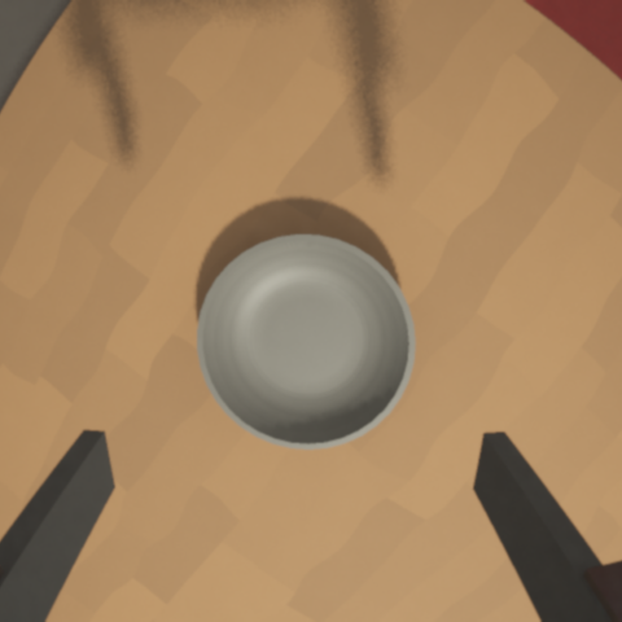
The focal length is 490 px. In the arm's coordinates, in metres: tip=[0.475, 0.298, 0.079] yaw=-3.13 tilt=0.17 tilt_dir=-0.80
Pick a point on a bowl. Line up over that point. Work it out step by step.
Bowl: pixel (306, 341)
Spot straight below the gripper: (321, 367)
Offset right in the picture ~ -0.008 m
Offset up in the picture ~ 0.013 m
Picture right, in the arm's axes = (cos(yaw), sin(yaw)) = (cos(-3.13), sin(-3.13)) = (-1.000, -0.012)
Picture up, in the arm's axes = (-sin(yaw), cos(yaw)) = (0.012, -1.000)
Move = offset right * picture right + offset up * picture up = -0.008 * (-1.000, -0.012) + 0.013 * (0.012, -1.000) = (0.008, -0.013) m
New position = tip + move = (0.475, 0.298) + (0.008, -0.013) = (0.483, 0.285) m
Distance to move = sqrt(0.008**2 + (-0.013)**2) = 0.015 m
Lined up before moving (within 0.02 m)? 0.015 < 0.02, so yes
